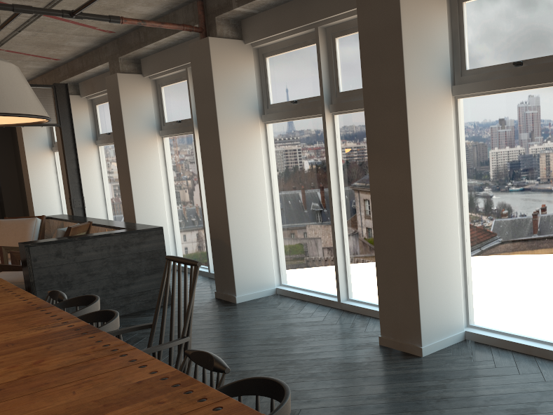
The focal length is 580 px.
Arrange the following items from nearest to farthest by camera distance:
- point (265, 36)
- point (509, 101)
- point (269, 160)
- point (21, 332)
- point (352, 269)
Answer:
point (21, 332) < point (509, 101) < point (352, 269) < point (265, 36) < point (269, 160)

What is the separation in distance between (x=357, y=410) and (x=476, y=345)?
3.98 feet

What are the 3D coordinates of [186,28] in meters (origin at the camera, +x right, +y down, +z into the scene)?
(-0.81, -1.74, 6.32)

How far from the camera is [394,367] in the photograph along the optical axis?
3.92m

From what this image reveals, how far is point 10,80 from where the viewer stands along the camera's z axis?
4.08ft

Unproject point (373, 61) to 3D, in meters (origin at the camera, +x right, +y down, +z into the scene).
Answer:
(0.66, -1.03, 4.15)

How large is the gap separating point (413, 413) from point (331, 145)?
2.96 meters

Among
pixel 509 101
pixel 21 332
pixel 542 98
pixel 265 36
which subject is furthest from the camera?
pixel 265 36

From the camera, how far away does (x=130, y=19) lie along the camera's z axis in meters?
6.07

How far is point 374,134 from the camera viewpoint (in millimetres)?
4229

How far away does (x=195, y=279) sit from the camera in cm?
281

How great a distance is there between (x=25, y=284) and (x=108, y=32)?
3.44 metres

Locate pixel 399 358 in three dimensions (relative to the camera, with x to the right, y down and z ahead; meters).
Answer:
(0.84, 1.07, 4.08)

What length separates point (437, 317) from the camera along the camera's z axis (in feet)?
13.5

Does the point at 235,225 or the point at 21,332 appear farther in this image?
the point at 235,225

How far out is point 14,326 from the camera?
3.06m

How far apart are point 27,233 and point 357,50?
525cm

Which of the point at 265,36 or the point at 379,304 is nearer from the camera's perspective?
the point at 379,304

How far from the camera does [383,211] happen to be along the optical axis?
4247 millimetres

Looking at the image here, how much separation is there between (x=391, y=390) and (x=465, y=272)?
3.97ft

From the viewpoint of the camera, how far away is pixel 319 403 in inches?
140

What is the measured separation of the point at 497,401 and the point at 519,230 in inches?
49.5
